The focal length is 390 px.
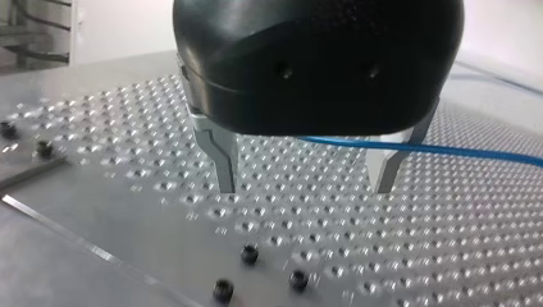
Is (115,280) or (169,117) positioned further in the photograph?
(169,117)

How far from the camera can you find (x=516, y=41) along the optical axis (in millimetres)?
1253

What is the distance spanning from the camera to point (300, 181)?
0.309 meters

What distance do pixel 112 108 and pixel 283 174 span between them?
15.3cm

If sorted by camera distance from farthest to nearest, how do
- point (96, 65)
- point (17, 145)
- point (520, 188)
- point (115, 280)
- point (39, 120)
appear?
point (520, 188)
point (96, 65)
point (39, 120)
point (17, 145)
point (115, 280)

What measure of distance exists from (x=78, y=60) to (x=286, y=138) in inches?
60.84

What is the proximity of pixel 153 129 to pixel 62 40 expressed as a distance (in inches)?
75.47

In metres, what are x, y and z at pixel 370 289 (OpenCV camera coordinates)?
(0.054, 0.071, 0.222)

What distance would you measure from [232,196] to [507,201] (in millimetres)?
300

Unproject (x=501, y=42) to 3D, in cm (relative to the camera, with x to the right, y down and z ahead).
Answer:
(73.5, -40.1, 127.2)

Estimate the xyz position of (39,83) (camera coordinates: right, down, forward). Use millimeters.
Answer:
(-197, -68, 325)

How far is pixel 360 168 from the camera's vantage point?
0.365 metres

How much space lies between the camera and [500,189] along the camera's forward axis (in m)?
0.422

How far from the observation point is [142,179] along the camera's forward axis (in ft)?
0.819

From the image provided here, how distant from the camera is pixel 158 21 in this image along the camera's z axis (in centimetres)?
142.3

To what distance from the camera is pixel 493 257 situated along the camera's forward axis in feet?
0.961

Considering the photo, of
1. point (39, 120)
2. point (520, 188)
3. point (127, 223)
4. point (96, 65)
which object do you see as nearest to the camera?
point (127, 223)

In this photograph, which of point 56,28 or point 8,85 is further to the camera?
point 56,28

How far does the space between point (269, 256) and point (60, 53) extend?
2078 mm

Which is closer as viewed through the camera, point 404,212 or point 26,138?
point 26,138

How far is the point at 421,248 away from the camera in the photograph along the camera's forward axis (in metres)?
0.275

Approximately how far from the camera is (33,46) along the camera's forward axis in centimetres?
187.7

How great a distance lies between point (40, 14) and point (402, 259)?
213.3 cm
